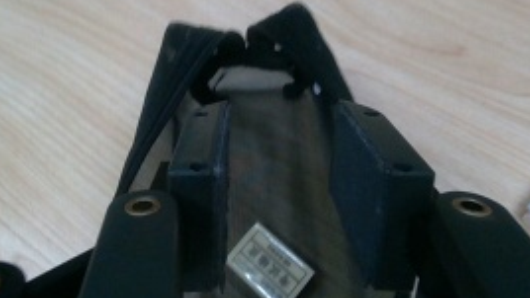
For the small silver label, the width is 3 cm.
